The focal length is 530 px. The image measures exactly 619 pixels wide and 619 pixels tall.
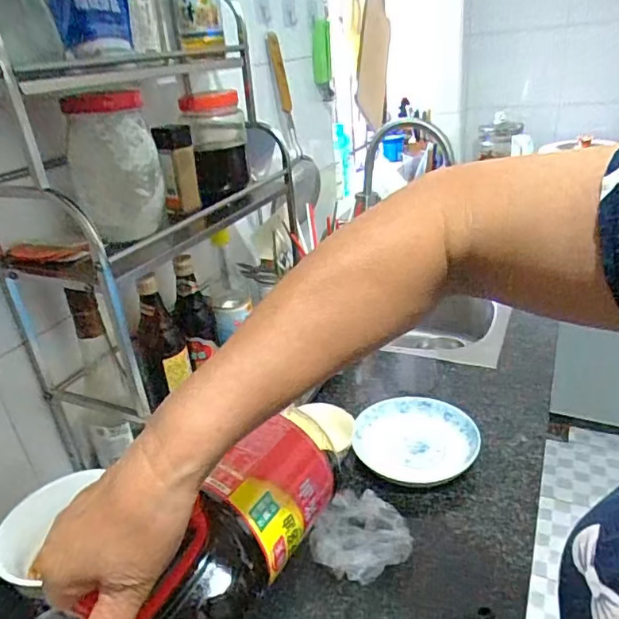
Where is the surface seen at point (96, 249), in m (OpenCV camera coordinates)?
(-0.203, -0.057, 0.505)

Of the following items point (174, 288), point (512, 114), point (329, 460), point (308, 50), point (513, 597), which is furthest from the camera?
point (512, 114)

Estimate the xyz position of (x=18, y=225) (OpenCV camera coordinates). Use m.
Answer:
(-0.356, -0.102, 0.652)

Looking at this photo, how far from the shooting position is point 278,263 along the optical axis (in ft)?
3.136

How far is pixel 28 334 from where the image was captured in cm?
62.9

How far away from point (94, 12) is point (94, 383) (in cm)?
44.5

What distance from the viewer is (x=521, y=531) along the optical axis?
62.2cm

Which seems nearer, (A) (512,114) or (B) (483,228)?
(B) (483,228)

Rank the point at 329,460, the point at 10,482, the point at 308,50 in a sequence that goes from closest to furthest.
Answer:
the point at 329,460 → the point at 10,482 → the point at 308,50

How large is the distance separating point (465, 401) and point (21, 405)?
638mm

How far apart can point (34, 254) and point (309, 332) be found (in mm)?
415

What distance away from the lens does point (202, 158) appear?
720mm

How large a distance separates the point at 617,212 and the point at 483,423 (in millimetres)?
615

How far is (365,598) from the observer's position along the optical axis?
1.858 ft

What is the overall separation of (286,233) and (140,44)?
0.358 m

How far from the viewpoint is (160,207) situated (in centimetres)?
63.1

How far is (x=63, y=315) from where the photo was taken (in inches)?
24.91

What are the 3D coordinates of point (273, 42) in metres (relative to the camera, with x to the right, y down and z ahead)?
(-0.068, -0.505, 1.010)

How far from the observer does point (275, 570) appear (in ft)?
1.243

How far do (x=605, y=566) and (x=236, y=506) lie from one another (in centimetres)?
22.5

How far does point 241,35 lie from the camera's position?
0.770 m

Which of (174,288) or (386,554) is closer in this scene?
(386,554)

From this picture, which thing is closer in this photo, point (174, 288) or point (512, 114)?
point (174, 288)
